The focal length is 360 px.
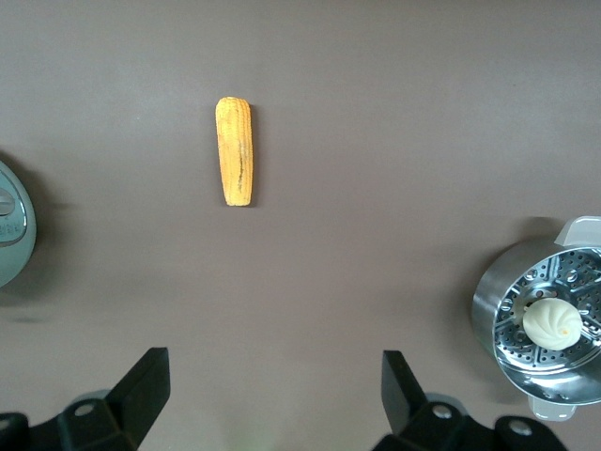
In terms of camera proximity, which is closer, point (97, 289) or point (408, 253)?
point (408, 253)

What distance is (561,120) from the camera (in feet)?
1.712

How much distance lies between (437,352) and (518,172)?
31.4cm

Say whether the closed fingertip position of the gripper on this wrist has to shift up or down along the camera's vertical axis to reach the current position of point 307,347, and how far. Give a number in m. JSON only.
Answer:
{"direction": "down", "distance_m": 0.143}

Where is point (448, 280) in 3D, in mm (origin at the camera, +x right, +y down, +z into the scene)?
(232, 85, 577)

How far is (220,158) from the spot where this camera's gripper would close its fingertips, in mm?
405

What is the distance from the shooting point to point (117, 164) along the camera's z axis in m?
0.571

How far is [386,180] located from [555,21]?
12.33 inches

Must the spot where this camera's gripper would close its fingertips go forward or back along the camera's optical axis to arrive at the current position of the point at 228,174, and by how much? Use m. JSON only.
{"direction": "forward", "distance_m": 0.355}

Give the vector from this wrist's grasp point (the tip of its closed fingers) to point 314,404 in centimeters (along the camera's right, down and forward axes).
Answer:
(3.0, 25.1, 47.0)

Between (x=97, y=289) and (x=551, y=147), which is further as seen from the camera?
(x=97, y=289)

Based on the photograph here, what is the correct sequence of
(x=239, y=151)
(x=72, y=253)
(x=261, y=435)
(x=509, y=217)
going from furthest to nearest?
(x=261, y=435), (x=72, y=253), (x=509, y=217), (x=239, y=151)

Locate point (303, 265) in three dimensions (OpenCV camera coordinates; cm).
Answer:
(0.1, 6.2, 58.6)

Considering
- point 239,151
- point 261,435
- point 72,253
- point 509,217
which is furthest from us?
point 261,435

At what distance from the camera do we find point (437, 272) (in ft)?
1.889

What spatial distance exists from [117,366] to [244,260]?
310 millimetres

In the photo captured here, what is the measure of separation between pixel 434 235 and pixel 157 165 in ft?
1.464

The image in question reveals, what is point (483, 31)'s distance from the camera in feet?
1.657

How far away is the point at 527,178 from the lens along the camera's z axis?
540mm

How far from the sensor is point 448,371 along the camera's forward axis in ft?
1.992

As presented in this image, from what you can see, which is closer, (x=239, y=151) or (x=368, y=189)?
(x=239, y=151)

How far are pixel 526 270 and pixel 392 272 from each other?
0.184 metres

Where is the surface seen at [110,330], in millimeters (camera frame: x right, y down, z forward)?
(-336, 180, 629)

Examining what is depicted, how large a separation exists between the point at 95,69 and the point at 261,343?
0.504m

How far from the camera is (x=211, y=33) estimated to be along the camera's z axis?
526 mm

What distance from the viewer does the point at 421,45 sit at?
51.3 centimetres

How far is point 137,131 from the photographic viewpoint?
0.559 m
